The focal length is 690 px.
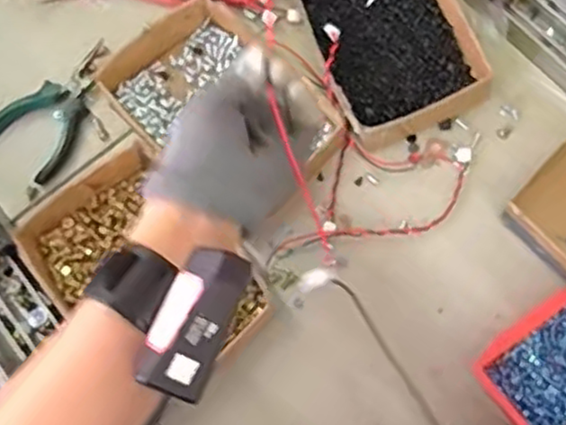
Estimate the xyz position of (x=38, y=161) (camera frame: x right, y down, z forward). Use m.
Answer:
(-0.245, -0.053, 0.733)

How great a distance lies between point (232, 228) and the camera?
399 millimetres

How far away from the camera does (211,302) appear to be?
33.7 cm

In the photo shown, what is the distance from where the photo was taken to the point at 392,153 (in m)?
0.696

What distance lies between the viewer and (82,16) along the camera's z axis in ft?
2.619

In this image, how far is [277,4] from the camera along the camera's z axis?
0.743 m

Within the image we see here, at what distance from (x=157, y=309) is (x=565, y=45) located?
20.89 inches

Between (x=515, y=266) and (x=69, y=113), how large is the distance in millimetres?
477

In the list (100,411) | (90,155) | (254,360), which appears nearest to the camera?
(100,411)

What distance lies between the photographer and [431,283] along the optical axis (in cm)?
65.4

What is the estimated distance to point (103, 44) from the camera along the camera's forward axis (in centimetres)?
75.8

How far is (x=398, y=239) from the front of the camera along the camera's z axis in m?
0.670

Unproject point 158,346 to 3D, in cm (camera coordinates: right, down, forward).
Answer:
(-5.6, 6.1, 33.6)

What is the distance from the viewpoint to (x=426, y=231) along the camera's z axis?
0.666 metres

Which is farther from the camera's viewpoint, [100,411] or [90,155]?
[90,155]

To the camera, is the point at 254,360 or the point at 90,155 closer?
the point at 254,360

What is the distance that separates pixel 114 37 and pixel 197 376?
1.802 ft

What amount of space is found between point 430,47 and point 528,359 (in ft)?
1.066

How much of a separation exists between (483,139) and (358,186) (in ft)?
0.449

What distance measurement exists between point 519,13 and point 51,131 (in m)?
0.503

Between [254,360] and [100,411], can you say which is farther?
[254,360]

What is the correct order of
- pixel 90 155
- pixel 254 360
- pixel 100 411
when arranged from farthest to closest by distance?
pixel 90 155
pixel 254 360
pixel 100 411

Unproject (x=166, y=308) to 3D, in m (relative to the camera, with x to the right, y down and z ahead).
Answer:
(-0.055, 0.046, 0.347)
